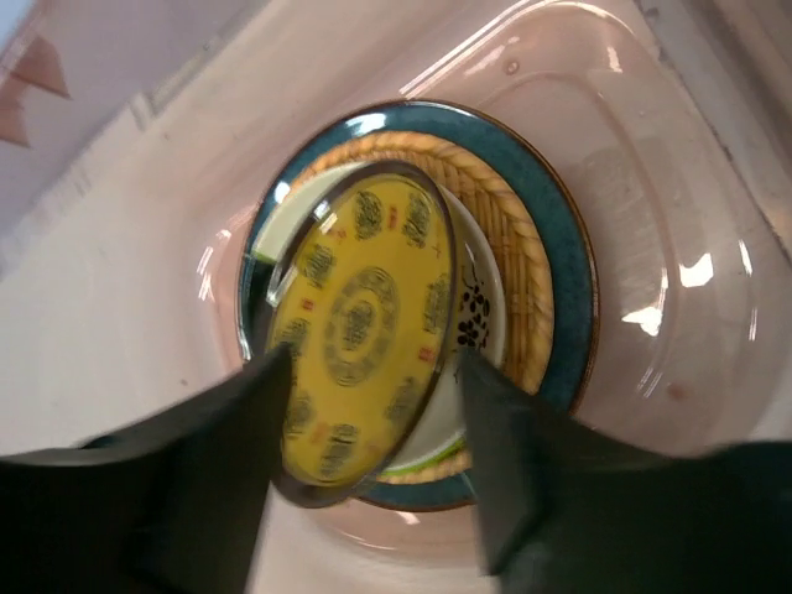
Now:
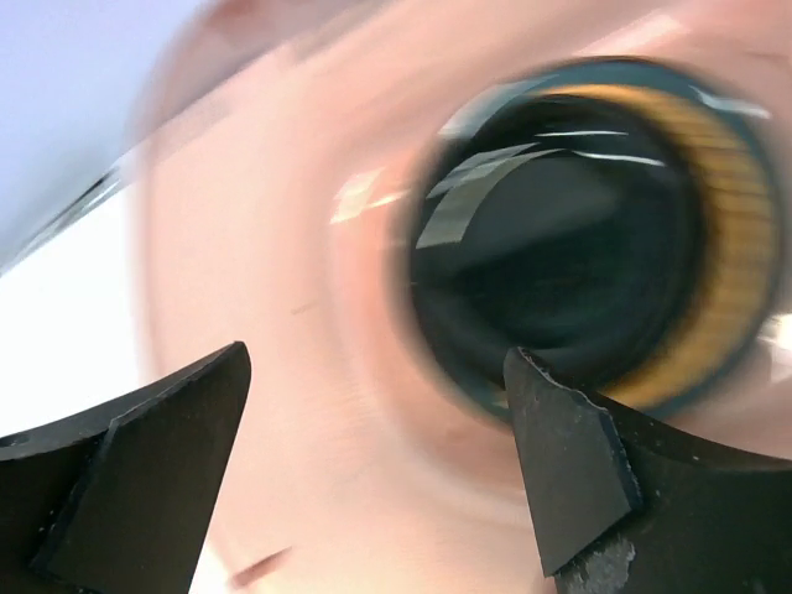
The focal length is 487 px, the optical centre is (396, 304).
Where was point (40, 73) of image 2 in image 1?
out of view
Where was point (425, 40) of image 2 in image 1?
[268, 83]
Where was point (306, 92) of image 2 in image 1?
[167, 147]
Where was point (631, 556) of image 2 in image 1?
on the gripper
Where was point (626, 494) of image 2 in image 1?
on the gripper
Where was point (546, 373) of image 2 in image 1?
on the gripper
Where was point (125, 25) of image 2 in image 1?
out of view
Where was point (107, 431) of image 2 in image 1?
on the gripper
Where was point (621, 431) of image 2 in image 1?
on the gripper
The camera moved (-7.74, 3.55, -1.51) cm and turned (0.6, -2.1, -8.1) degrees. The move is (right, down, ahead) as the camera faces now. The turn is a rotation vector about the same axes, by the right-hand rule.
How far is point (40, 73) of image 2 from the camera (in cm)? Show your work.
In image 1: out of view, so can't triangulate
Depth ~ 43.7 cm
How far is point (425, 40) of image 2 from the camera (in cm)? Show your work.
In image 1: (268, 83)
Lens distortion: small
With the camera's turn undone = (268, 83) rotated by (-0.6, 2.1, 8.1) degrees = (319, 76)
Parallax in x = 319 - 425 = -106 px
Pixels from centre = 319 - 396 = -77 px
Depth = (focal length * move right - pixels from centre * move ahead) / parallax = (487 * (-7.74) - (-77) * (-1.51)) / (-106) = (-3769.38 - 116.27) / (-106) = -3885.65 / (-106) = 36.7 cm
